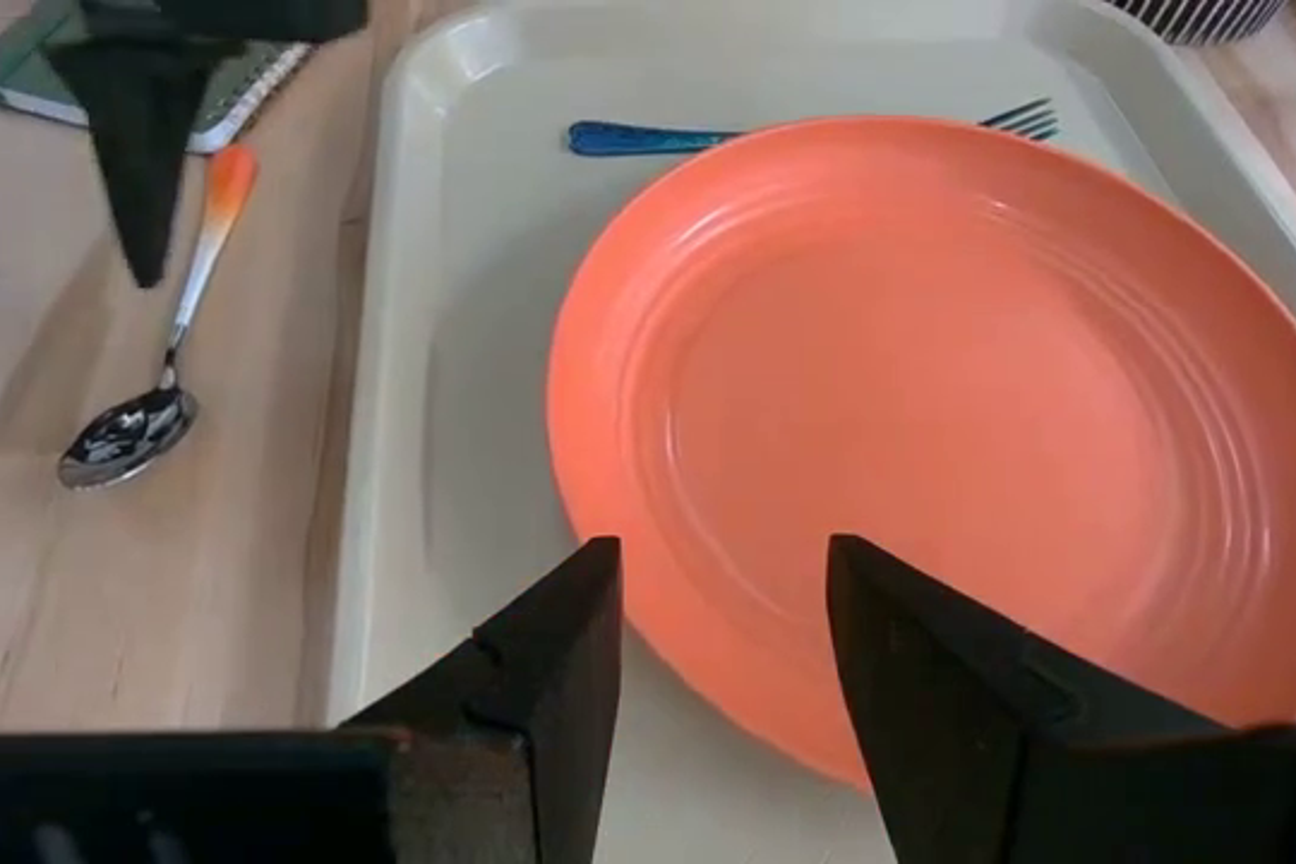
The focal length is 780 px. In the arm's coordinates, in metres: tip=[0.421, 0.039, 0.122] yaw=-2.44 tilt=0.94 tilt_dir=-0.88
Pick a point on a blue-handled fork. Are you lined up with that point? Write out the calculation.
Blue-handled fork: at (594, 140)
Where the gripper would land, going straight down: (690, 745)
Gap right in the image ≈ -0.038 m
Gap up in the image ≈ 0.239 m
Image right, in the arm's axes = (cos(yaw), sin(yaw)) = (cos(-2.44), sin(-2.44)) = (-0.764, -0.645)
Image up, in the arm's axes = (-sin(yaw), cos(yaw)) = (0.645, -0.764)
Move = gap right × image right + gap up × image up = -0.038 × (-0.764, -0.645) + 0.239 × (0.645, -0.764) = (0.183, -0.158) m
Goal = tip + move = (0.421, 0.039) + (0.183, -0.158) = (0.604, -0.119) m
Distance to move = √(0.183² + (-0.158)²) = 0.242 m
Lined up (within 0.02 m)? 0.242 ≥ 0.02, so no
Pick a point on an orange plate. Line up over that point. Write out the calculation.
Orange plate: at (915, 344)
Where the gripper would land, going straight down: (690, 745)
Gap right in the image ≈ 0.081 m
Gap up in the image ≈ 0.132 m
Image right, in the arm's axes = (cos(yaw), sin(yaw)) = (cos(-2.44), sin(-2.44)) = (-0.764, -0.645)
Image up, in the arm's axes = (-sin(yaw), cos(yaw)) = (0.645, -0.764)
Move = gap right × image right + gap up × image up = 0.081 × (-0.764, -0.645) + 0.132 × (0.645, -0.764) = (0.023, -0.153) m
Goal = tip + move = (0.421, 0.039) + (0.023, -0.153) = (0.444, -0.114) m
Distance to move = √(0.023² + (-0.153)²) = 0.155 m
Lined up before the move (within 0.02 m)? 0.155 ≥ 0.02, so no
